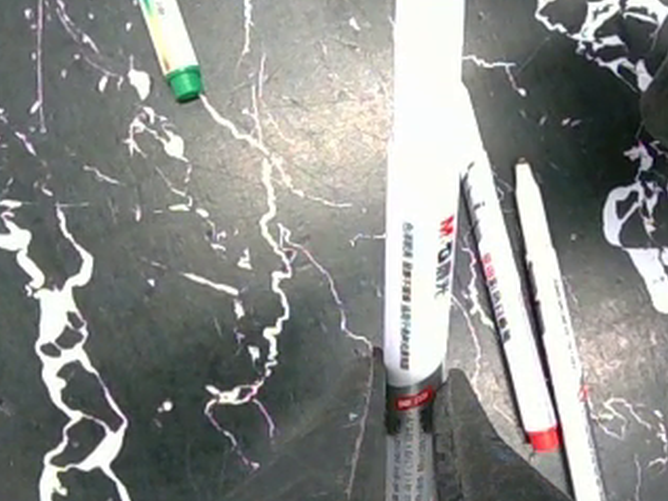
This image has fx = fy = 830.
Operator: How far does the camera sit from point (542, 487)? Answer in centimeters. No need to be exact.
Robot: 9 cm
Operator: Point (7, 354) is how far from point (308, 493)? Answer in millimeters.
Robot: 201 mm
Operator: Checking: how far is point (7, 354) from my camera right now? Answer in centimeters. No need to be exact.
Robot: 26 cm
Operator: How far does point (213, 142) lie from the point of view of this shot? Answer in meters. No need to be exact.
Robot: 0.27 m
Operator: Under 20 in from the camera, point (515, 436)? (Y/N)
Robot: Y
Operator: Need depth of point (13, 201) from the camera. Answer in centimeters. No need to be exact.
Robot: 26 cm
